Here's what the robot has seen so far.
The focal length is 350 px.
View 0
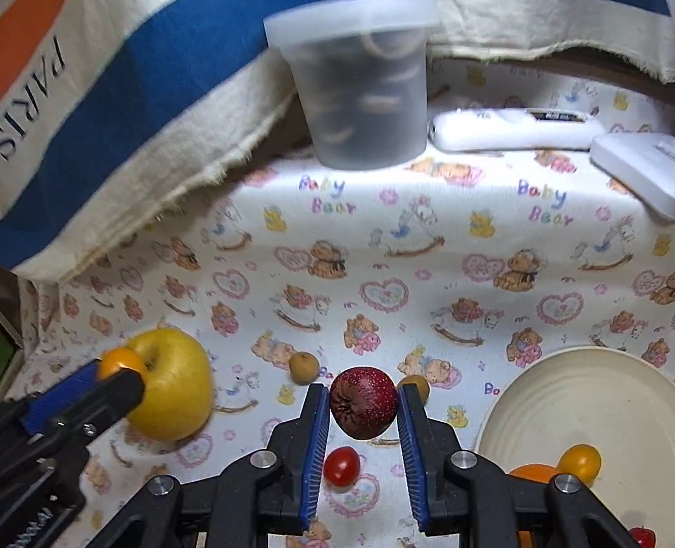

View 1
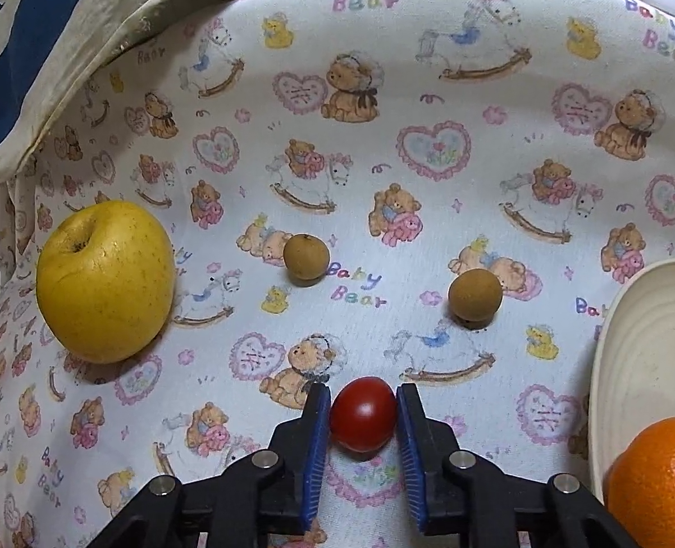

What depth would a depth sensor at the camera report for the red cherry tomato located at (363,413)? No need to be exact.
0.11 m.
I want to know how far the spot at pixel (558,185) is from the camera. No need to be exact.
0.14 m.
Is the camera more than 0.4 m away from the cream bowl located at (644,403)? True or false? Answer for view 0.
False.
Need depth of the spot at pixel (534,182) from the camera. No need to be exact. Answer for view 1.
0.15 m.
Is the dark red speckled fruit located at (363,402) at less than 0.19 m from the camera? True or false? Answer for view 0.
True.
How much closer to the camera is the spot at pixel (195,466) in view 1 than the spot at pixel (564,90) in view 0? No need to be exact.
0.09 m.
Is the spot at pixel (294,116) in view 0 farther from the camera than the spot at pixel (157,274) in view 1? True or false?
True.
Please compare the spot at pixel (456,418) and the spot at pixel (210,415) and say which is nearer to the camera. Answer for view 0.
The spot at pixel (456,418).
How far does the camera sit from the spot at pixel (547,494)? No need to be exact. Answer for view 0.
0.06 m.
